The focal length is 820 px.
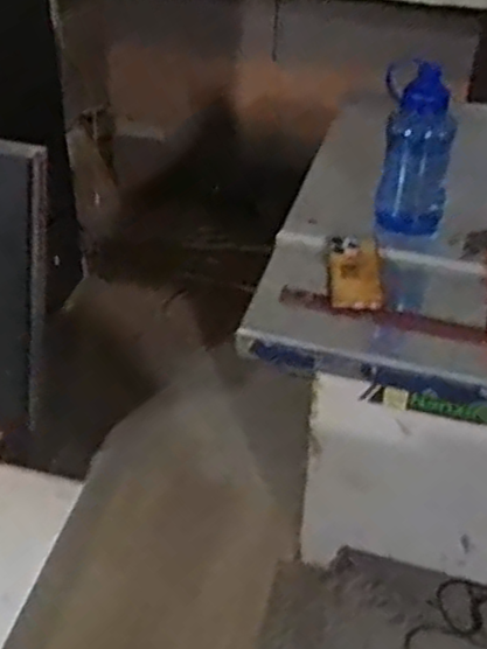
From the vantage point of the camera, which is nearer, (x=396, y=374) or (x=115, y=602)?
(x=115, y=602)

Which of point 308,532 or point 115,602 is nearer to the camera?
point 115,602

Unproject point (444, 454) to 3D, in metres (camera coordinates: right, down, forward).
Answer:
(0.362, 0.233, 1.527)

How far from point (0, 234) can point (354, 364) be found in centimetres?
111.9

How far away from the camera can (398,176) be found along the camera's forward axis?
4.358ft

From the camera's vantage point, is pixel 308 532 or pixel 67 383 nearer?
pixel 308 532

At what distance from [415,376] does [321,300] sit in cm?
16.8

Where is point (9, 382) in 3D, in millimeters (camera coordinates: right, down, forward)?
(-609, 149, 2120)

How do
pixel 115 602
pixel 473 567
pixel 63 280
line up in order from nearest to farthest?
pixel 115 602 < pixel 473 567 < pixel 63 280

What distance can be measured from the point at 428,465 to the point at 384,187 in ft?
1.74

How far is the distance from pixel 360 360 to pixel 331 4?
56.68 inches

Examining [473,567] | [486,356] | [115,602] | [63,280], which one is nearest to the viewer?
[115,602]

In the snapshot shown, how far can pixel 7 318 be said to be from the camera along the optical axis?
2050 millimetres

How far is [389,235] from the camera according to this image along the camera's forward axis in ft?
4.73

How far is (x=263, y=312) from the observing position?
1.16 metres

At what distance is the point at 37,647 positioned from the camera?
0.85m

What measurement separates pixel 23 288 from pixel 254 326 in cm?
101.0

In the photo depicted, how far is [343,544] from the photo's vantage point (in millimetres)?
1732

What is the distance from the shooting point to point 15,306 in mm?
2030

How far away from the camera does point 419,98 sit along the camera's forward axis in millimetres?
1224

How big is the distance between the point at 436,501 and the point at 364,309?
0.60 meters

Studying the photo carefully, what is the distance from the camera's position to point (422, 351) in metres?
1.11

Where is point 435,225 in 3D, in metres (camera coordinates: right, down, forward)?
(0.315, -0.165, 1.360)
